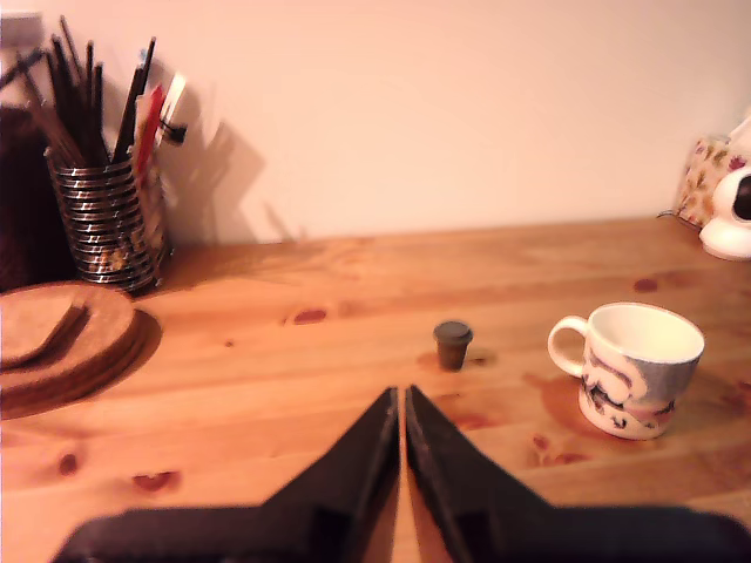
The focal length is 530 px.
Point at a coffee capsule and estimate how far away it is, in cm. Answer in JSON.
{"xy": [452, 345], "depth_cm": 47.6}
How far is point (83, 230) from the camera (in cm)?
56.7
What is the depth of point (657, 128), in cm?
78.1
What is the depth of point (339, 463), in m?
0.090
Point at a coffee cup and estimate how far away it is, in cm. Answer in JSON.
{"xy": [629, 367], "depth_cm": 39.2}
